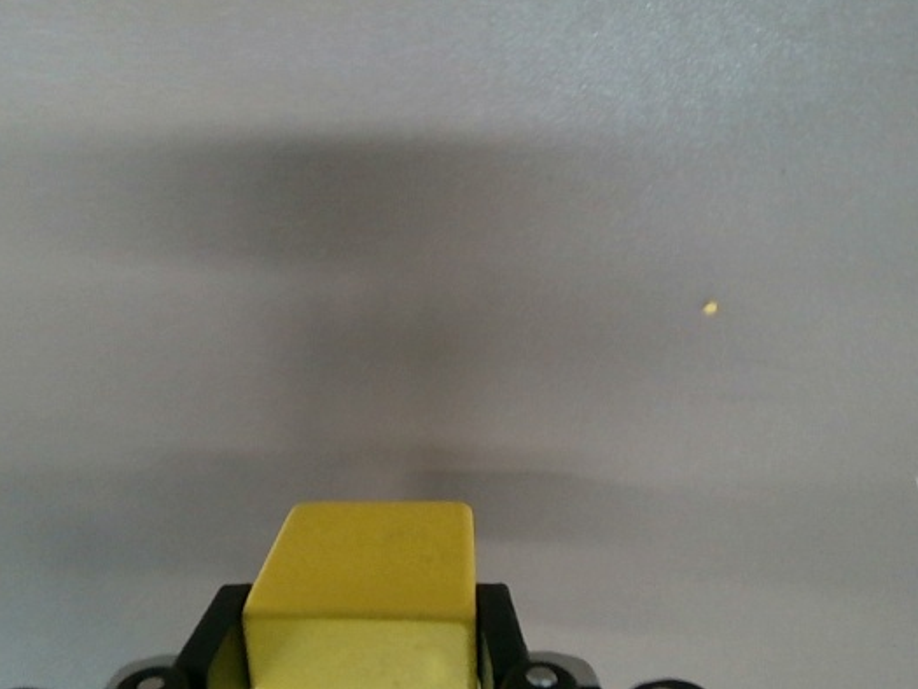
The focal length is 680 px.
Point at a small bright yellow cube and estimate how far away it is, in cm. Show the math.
Pixel: (362, 639)
Opposite edges: (245, 644), (474, 644)
Size in the image = 474 - 245 = 229 px
Real size ≈ 4.6 cm
Distance = focal length · real size / size in the image = 680 · 4.6 / 229 = 13.7 cm
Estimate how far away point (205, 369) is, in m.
0.21
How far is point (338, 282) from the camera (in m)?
0.20
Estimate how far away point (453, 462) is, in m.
0.21
